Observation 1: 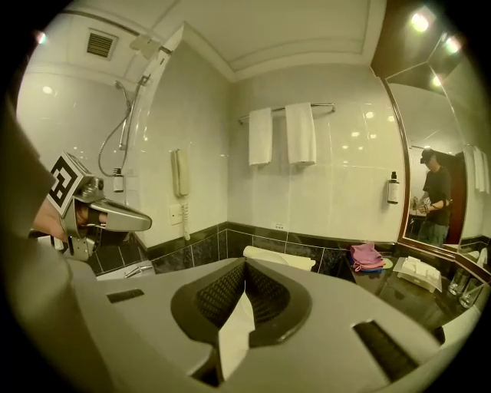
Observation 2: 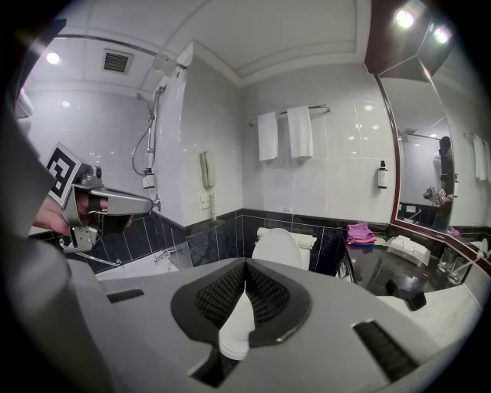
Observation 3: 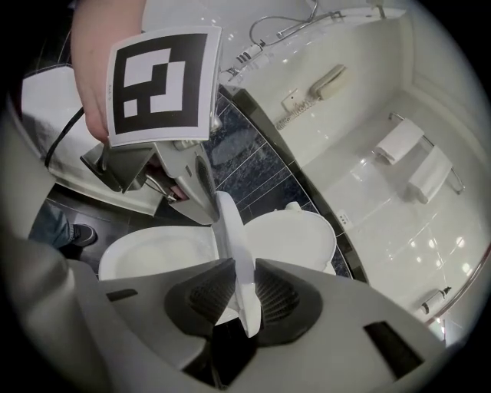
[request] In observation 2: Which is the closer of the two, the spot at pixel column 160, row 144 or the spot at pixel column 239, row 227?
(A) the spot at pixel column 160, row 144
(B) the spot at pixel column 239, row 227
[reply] A
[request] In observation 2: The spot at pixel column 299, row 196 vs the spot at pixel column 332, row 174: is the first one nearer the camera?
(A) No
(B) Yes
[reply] A
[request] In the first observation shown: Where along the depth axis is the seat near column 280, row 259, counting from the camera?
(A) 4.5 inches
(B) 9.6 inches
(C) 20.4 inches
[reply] C
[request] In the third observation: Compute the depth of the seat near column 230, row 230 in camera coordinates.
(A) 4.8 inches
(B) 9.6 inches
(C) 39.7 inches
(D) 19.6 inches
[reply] A
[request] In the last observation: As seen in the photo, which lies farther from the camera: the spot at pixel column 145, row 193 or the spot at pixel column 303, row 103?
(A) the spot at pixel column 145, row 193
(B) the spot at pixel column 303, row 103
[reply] A
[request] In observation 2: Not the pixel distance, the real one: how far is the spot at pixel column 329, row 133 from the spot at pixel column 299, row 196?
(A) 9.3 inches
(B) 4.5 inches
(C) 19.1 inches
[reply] C
